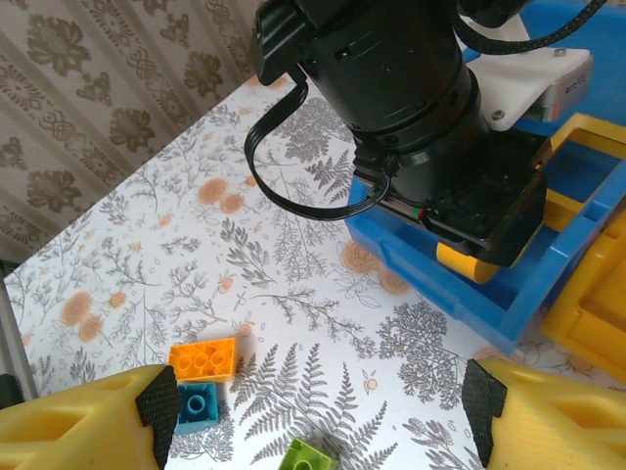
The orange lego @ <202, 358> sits 0.329 metres from the camera.
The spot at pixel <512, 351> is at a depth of 0.242 metres.
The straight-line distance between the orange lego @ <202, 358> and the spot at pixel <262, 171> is 0.227 metres.
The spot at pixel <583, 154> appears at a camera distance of 0.338 metres.
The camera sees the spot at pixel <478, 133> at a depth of 0.173 metres.
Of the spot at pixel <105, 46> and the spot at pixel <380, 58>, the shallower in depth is the spot at pixel <380, 58>.
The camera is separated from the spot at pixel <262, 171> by 0.460 metres.
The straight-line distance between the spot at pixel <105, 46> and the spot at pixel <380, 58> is 0.511 metres.
